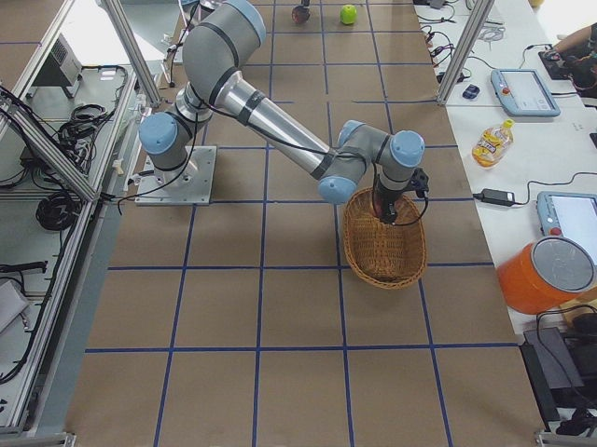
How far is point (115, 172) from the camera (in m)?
2.262
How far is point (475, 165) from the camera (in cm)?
134.7
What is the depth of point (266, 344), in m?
0.951
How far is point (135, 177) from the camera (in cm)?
121.9
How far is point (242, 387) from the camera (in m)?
0.895
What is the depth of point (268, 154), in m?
1.283
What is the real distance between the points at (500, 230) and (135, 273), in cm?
122.0
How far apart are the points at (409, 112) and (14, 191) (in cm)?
216.5
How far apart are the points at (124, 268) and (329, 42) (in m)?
1.323
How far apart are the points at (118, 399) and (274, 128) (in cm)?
78.9
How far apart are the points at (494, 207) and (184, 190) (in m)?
1.110
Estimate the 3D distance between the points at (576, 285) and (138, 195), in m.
1.325
